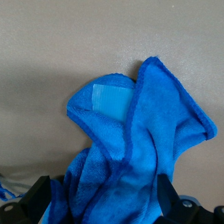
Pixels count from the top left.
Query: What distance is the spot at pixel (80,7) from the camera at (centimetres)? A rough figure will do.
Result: 15 centimetres
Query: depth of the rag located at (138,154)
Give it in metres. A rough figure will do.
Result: 0.14 metres
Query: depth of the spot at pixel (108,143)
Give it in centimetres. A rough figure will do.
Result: 14 centimetres
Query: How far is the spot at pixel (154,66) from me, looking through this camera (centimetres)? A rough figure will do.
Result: 15 centimetres
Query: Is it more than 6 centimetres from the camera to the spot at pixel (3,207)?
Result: yes
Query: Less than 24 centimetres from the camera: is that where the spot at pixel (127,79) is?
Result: yes
